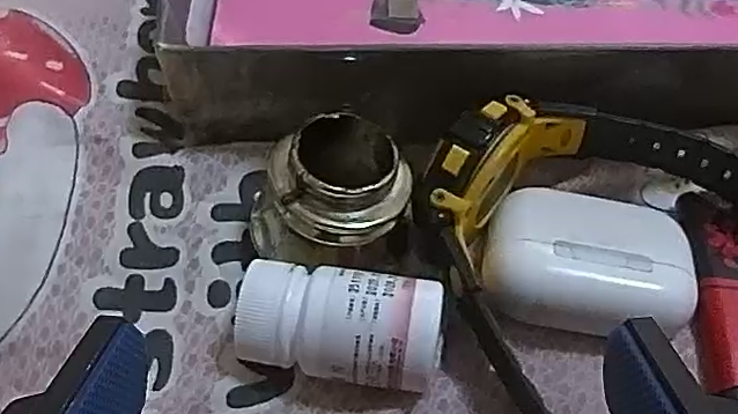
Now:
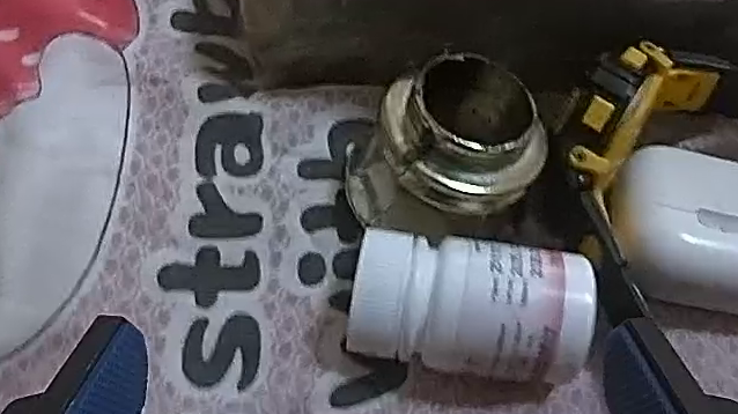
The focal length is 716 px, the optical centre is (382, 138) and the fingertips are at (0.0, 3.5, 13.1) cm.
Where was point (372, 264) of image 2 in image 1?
[252, 288]
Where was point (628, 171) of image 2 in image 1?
[500, 210]
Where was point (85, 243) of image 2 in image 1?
[36, 271]
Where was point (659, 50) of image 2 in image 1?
[524, 101]
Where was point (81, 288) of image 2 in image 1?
[31, 307]
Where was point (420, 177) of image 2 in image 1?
[297, 216]
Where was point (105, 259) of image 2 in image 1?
[52, 284]
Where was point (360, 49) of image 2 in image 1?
[262, 111]
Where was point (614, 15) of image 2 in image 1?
[496, 73]
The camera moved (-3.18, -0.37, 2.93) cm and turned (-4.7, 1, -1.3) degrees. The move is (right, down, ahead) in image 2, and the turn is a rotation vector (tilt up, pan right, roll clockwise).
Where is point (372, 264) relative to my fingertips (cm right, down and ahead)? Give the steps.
Same point in image 1: (252, 288)
Lens distortion: small
Without the rotation = (252, 288) rotated by (4.7, -1, 1.3) degrees = (238, 225)
Parallax in x = 238 - 372 = -134 px
Pixels from centre = 238 - 382 = -144 px
Depth = (focal length · move right - pixels from centre · move ahead) / parallax = (716 · (-3.18) - (-144) · 2.93) / (-134) = (-2276.88 - (-421.92)) / (-134) = -1854.96 / (-134) = 13.8 cm
Right of the camera = (x - centre x) · depth / focal length = (372 - 382) · 13.8 / 716 = -0.2 cm
Down from the camera = (y - centre y) · depth / focal length = (264 - 138) · 13.8 / 716 = 2.4 cm
From the fingertips = (right, down, depth) - fingertips = (-0.2, 2.4, 13.8) - (0.0, 3.5, 13.1) = (-0.2, -1.1, 0.7) cm
Is that point where the fingertips would close? maybe
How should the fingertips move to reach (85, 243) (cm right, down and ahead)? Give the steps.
Same point in image 1: (36, 271)
Lens distortion: too large to triangulate
Depth by eye ≈ 14.9 cm
Right of the camera ≈ -6.6 cm
Down from the camera ≈ 2.3 cm
From the fingertips = (right, down, depth) - fingertips = (-6.6, 2.3, 14.9) - (0.0, 3.5, 13.1) = (-6.6, -1.2, 1.8) cm
Is that point where the fingertips would close? no
